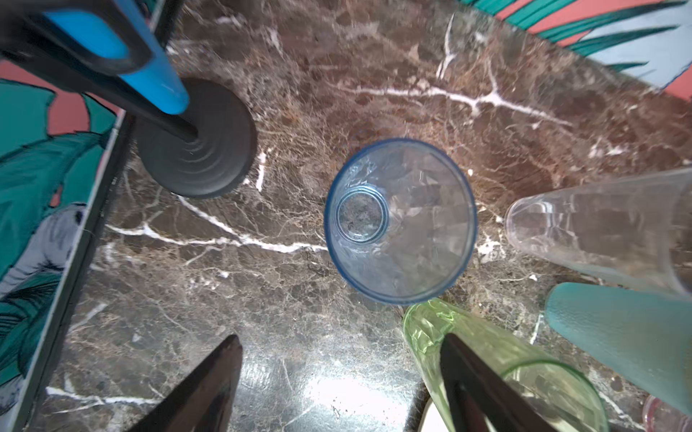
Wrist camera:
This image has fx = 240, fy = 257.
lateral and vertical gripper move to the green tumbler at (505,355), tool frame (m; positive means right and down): (+0.096, +0.047)
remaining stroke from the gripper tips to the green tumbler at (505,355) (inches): 1.1
